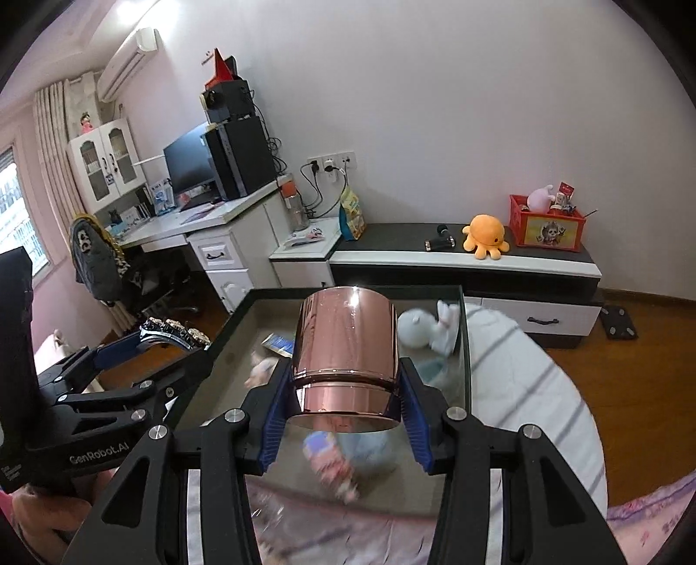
Query: How far do you reckon the surface at (x=125, y=263) is from the surface at (x=508, y=221) in centimetres?
Result: 216.6 cm
Query: Report the depth value at the surface at (x=525, y=371). (Unit: centimetres)
Result: 22.4 cm
Query: If I'm looking through this camera, how far away is the surface at (x=340, y=142) in centimetres?
Result: 111.8 cm
Query: Let me know the depth of the surface at (x=125, y=263). (Unit: centimetres)
Result: 126.5 cm
Query: Depth estimate for the surface at (x=321, y=124), please. (Unit: centimetres)
Result: 108.2 cm
